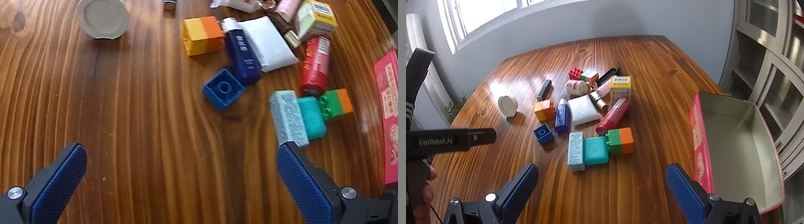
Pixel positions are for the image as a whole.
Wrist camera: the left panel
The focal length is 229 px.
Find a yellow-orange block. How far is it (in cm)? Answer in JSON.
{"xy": [202, 35], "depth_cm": 25.1}
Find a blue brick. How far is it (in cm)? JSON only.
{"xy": [224, 88], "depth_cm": 24.0}
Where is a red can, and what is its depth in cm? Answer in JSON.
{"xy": [315, 65], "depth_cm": 25.4}
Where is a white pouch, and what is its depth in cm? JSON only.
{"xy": [269, 42], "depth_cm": 27.3}
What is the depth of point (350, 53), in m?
0.31
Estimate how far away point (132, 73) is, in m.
0.26
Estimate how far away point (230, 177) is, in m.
0.21
